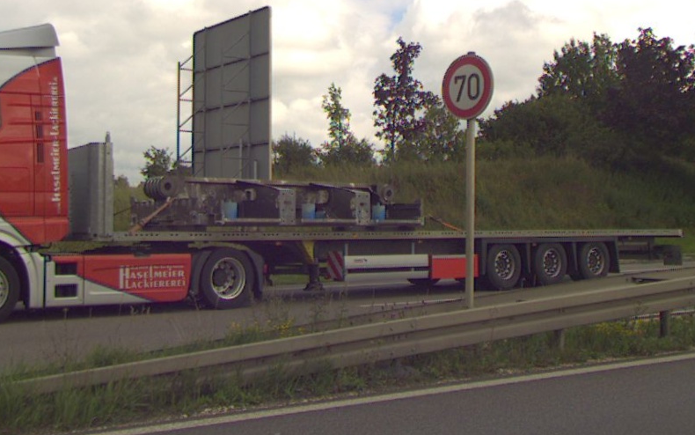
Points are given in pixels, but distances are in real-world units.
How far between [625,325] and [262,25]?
1252 cm

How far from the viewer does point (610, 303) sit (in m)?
9.08

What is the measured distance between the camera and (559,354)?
27.4ft

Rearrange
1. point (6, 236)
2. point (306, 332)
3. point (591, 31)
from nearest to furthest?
1. point (306, 332)
2. point (6, 236)
3. point (591, 31)

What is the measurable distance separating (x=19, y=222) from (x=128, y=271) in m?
1.69

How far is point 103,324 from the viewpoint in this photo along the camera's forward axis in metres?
10.1

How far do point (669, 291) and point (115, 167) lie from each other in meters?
7.51

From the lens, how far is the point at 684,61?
42.6 metres

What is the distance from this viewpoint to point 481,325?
8.10m

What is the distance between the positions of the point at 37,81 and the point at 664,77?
38.0 m

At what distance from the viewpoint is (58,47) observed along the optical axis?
464 inches

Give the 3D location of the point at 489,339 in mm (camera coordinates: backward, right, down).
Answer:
(-8528, 1337, 1110)

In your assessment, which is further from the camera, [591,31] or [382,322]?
[591,31]

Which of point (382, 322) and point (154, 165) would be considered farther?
point (154, 165)

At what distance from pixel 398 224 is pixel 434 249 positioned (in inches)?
35.9

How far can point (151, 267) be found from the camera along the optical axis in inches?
482

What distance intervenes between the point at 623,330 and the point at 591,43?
4939 cm

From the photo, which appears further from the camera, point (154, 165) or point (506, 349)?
point (154, 165)

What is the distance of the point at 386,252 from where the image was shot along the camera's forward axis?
14791mm

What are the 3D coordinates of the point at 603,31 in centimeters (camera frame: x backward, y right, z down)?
(-5506, 1576, -1115)

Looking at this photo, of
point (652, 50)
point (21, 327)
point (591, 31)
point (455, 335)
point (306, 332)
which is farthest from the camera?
point (591, 31)

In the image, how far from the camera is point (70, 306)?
12.4 metres

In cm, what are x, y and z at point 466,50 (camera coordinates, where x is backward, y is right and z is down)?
(-843, 113, -155)
